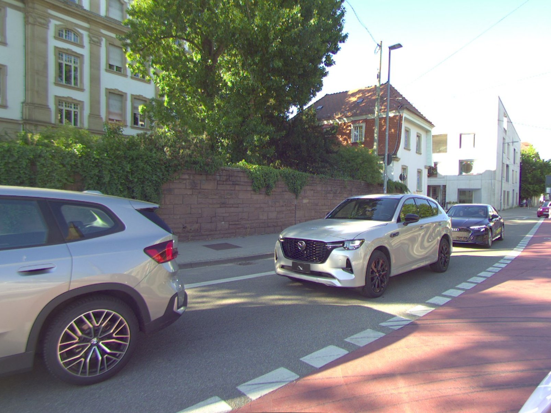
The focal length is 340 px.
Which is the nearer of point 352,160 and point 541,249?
point 541,249

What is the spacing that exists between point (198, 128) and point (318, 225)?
1186cm

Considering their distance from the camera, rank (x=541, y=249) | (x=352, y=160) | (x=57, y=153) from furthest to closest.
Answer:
(x=352, y=160) > (x=541, y=249) > (x=57, y=153)

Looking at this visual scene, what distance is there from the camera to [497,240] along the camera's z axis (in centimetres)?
1242

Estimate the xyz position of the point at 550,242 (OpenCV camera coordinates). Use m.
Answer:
(9.69, 1.22, 11.76)

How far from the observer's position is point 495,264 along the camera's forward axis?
7923mm

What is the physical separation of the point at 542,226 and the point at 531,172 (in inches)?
2279

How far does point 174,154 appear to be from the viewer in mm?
10550

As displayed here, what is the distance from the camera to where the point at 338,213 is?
699 centimetres

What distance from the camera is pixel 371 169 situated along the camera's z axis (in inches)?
780

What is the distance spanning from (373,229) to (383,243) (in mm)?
358

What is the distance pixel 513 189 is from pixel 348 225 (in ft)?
194

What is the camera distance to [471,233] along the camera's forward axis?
1077 cm

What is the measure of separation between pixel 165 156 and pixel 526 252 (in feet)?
35.9

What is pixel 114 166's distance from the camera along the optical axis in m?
9.34

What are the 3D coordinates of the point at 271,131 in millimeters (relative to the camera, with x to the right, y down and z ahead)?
(-156, -3271, 15450)

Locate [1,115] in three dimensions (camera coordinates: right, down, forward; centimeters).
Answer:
(-1955, -629, 2504)

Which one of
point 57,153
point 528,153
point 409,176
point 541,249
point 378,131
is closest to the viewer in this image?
point 57,153

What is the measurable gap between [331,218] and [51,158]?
709cm

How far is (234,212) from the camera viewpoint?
1220 cm

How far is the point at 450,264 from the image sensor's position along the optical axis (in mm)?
8004

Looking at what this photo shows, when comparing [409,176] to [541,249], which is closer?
[541,249]

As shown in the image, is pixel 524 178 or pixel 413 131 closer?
pixel 413 131
